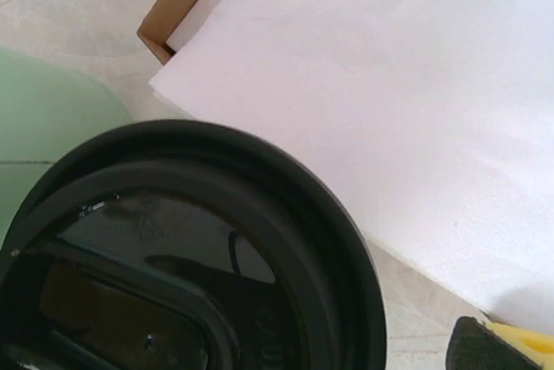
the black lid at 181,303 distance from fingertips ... 1.4cm
